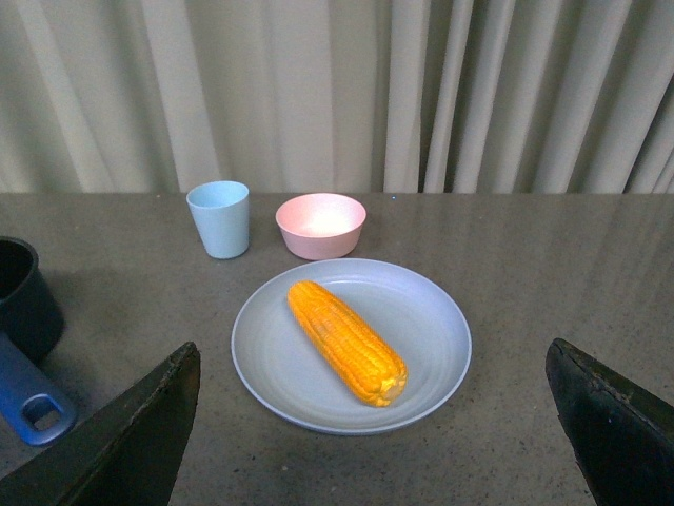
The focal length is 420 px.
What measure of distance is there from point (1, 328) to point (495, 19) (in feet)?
2.180

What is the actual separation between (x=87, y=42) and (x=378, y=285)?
1.775 feet

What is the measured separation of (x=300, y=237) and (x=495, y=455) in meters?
0.326

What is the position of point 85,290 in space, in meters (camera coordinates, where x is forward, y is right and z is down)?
(0.505, -0.305, 0.039)

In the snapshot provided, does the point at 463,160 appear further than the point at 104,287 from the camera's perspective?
Yes

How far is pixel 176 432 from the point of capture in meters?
0.086

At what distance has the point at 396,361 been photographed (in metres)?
0.349

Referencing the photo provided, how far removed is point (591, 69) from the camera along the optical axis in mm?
597

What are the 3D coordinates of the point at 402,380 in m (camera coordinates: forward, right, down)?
(0.350, 0.055, 0.102)

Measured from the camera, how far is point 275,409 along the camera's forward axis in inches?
13.17

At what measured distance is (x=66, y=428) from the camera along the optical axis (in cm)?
25.1

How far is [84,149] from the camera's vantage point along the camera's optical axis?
2.288 feet

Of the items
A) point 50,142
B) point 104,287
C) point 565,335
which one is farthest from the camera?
point 50,142

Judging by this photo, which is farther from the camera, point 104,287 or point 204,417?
point 104,287

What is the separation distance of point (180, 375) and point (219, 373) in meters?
0.330

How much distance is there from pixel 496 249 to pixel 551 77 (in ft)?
0.955

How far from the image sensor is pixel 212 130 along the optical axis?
0.667 m

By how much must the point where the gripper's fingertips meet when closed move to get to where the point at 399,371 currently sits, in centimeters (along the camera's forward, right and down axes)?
(24.6, 4.4, 7.1)

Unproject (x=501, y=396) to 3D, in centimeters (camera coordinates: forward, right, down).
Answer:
(37.3, 14.7, 12.4)

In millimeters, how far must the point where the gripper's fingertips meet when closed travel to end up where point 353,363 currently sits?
259

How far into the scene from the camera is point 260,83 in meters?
0.651

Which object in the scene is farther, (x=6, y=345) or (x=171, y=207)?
(x=171, y=207)

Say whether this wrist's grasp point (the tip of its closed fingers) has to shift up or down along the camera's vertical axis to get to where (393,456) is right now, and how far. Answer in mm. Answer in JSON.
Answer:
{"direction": "down", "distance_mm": 133}

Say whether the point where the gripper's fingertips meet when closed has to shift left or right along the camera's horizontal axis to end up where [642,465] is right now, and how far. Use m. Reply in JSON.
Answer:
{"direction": "right", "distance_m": 0.045}

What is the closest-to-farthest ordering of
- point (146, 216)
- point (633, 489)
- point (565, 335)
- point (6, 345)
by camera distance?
1. point (633, 489)
2. point (6, 345)
3. point (565, 335)
4. point (146, 216)

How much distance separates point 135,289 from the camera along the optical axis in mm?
506

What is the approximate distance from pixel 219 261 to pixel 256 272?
57 mm
